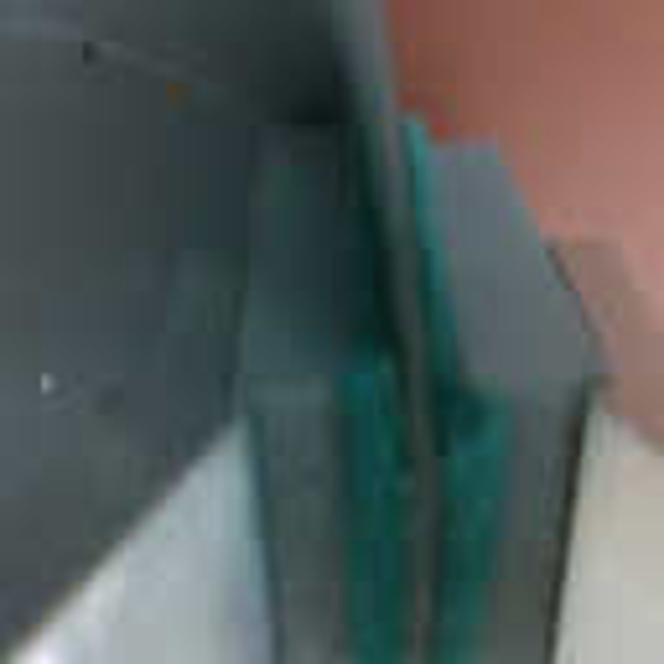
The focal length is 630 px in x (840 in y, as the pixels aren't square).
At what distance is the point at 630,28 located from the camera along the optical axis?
0.122 m

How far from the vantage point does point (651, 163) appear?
0.132 m

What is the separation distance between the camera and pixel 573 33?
0.121 m

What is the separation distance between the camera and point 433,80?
122 millimetres

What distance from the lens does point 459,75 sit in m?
0.122

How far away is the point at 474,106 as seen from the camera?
124mm

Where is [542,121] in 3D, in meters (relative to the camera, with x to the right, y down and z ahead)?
(0.042, -0.032, 0.127)

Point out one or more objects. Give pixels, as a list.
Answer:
- thin grey handle [391,158]

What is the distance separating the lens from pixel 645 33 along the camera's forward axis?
12.3cm

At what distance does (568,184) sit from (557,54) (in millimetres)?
20

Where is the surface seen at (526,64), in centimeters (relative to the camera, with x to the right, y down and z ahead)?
(3.8, -3.9, 12.3)

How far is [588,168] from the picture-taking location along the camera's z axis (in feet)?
0.430
